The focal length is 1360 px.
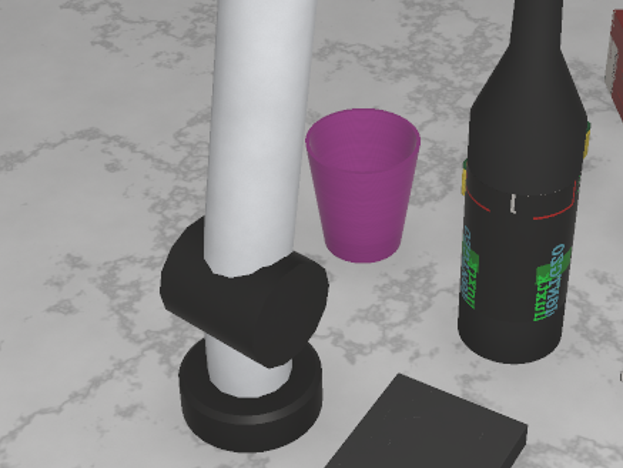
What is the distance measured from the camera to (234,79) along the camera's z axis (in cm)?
77.6

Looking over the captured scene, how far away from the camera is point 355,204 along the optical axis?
1011 millimetres

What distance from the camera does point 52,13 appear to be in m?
1.376

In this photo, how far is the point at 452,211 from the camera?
3.629 ft

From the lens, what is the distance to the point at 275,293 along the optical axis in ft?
2.727

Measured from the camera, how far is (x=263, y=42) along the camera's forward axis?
759 mm

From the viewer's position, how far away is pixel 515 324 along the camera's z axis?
94.3 centimetres

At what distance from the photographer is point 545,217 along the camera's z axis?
886mm

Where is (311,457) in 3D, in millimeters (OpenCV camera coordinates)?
(0, 148, 903)

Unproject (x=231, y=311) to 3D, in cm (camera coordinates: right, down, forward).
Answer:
(-4.9, 4.8, 83.7)

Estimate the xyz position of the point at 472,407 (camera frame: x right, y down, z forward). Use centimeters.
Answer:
(10.7, 11.5, 90.7)

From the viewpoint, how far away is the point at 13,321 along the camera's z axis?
1014mm

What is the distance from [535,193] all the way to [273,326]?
0.189 metres
